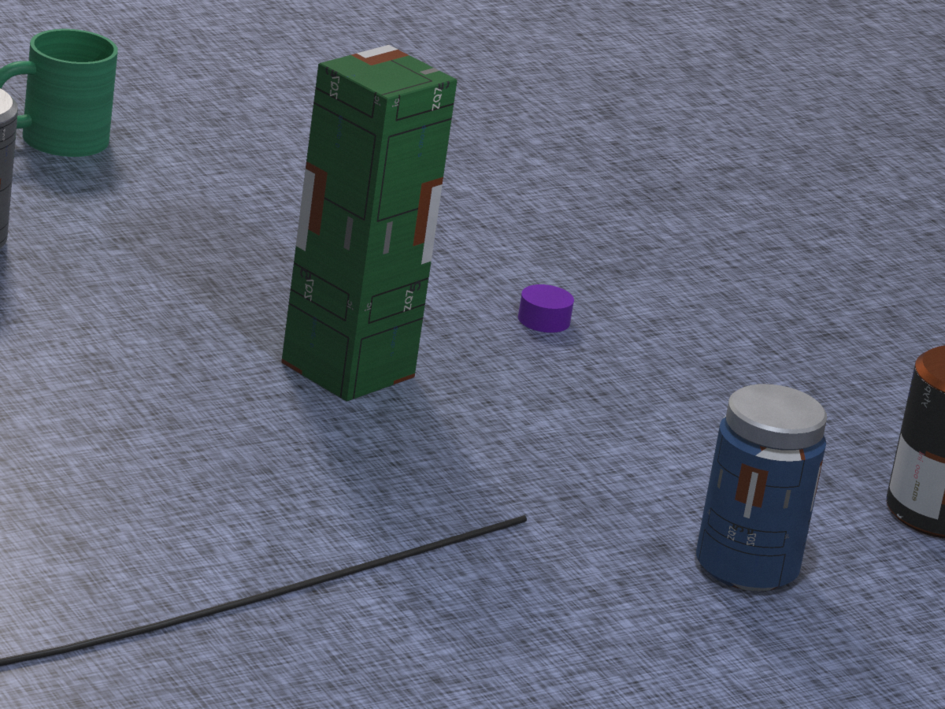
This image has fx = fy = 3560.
Checking: how far is the box located at <368, 220> from my camera right now? I need it in meters. Round it. Format: JSON
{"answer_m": 2.3}
i need the depth for the mug located at <67, 91>
I need it in meters. Round it. Format: JSON
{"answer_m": 2.7}
If I'm looking through this camera, how far away is the jar located at <762, 487>? I need it in meters. Round it. Format: JSON
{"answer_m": 2.2}
I want to know how far the box located at <368, 220> is from the cap located at <546, 308>. I need it in meters. Round it. Format: JSON
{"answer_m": 0.2}
Please report the distance between the lens and the cap located at <546, 308>. I need it in meters. Round it. Format: JSON
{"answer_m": 2.5}
Let me know the depth of the spot at pixel <317, 376>. I need it in meters. Round it. Format: JSON
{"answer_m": 2.4}
How far does the spot at pixel <906, 412> lie from the point of view of this shot? I need it in meters. Round it. Format: JSON
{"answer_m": 2.3}
